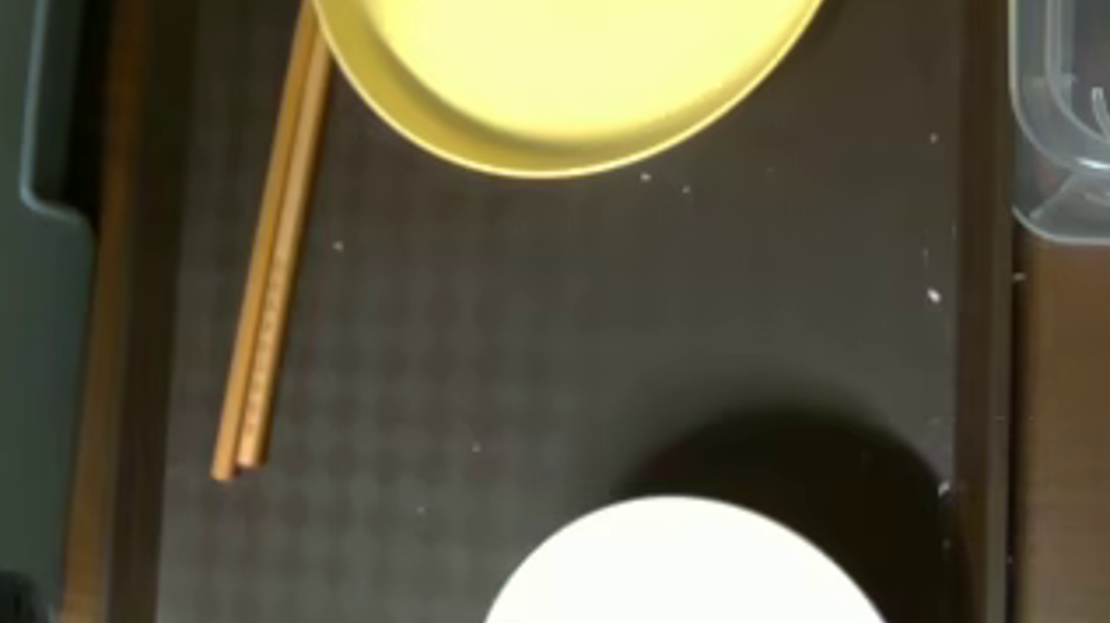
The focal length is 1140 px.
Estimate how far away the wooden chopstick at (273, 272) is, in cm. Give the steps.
True span ≈ 15.6 cm
Opposite edges: (236, 473), (318, 29)
Span in pixels = √((318 - 236)² + (473 - 29)²) = 452 px
Distance from the camera = focal length × true span / span in pixels = 1140 × 15.6 / 452 = 39.3 cm
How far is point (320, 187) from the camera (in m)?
0.39
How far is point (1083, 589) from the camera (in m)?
0.30
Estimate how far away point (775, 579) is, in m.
0.30
